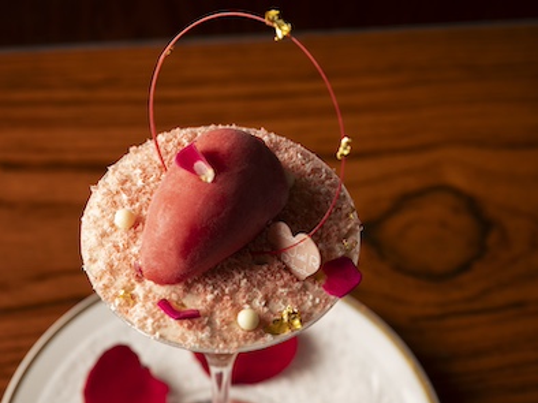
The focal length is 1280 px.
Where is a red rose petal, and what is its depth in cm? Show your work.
Location: (260, 362)
Edge pixels: (205, 372), (296, 353)
Size in pixels = √((296 - 205)² + (372 - 353)²) = 93 px
Physical size ≈ 4.3 cm
Distance from the camera = focal length · physical size / size in pixels = 1280 · 4.3 / 93 = 59.2 cm
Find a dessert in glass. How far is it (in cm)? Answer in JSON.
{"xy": [220, 290], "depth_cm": 45.3}
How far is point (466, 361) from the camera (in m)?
0.581
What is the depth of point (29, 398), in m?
0.566
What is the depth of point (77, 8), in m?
0.751
